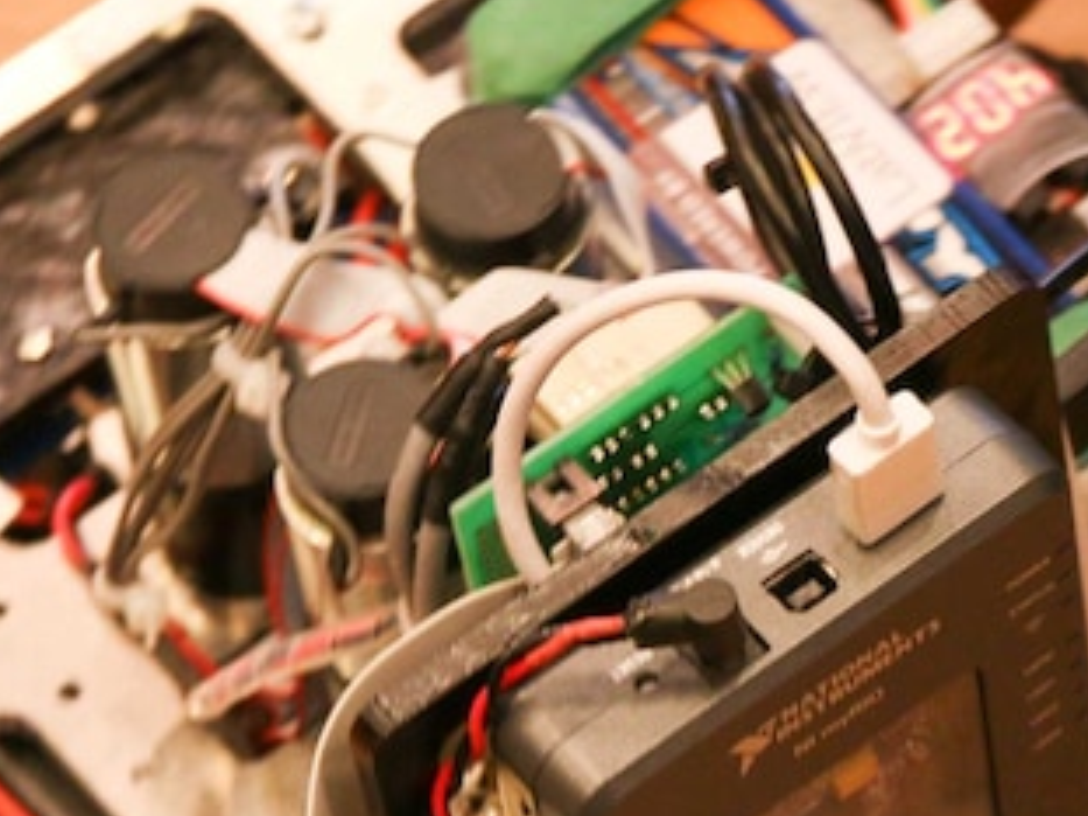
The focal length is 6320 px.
[INFO] lens-to-white wire @ 624,306 distance: 44 inches.
[INFO] the spot at 306,29/the spot at 544,565 farther from lens: The spot at 306,29.
[INFO] viewer distance to the spot at 995,674: 45 inches.
[INFO] depth at the spot at 977,625: 45 inches.
[INFO] straight-line distance the white wire @ 624,306 to the spot at 977,625: 3 inches.
